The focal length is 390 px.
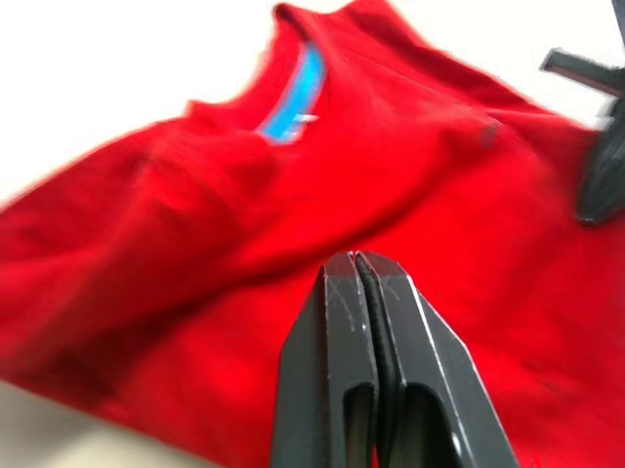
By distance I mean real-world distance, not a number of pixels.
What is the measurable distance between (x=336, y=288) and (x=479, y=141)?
15.6 centimetres

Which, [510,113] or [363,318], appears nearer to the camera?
[363,318]

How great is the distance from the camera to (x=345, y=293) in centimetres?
6.9

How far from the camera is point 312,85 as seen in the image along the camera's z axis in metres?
0.211

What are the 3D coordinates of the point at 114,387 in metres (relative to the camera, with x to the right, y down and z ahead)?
(-0.060, 0.047, 0.116)

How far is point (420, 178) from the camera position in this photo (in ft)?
0.573

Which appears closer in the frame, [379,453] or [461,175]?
[379,453]

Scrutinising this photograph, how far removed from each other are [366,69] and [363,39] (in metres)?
0.036

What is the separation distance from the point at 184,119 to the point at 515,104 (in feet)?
0.623

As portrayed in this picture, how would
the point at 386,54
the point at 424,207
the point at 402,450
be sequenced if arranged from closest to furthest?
the point at 402,450 < the point at 424,207 < the point at 386,54

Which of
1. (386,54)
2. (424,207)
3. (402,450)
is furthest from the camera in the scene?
(386,54)

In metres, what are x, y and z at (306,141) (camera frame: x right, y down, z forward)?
(-0.003, -0.044, 0.185)

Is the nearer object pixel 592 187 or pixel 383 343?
pixel 383 343

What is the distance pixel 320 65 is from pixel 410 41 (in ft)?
0.238

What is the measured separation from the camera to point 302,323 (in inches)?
2.65

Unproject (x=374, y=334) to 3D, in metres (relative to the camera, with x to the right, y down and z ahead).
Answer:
(0.010, 0.017, 0.065)

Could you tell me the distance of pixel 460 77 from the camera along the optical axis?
0.779 ft

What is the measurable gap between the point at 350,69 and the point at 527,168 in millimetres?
111

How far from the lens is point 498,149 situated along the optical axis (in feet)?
0.638

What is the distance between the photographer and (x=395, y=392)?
0.188 feet

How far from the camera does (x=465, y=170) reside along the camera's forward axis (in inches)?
7.36

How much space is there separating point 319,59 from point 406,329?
0.195 metres

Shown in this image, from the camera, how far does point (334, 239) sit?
150 mm
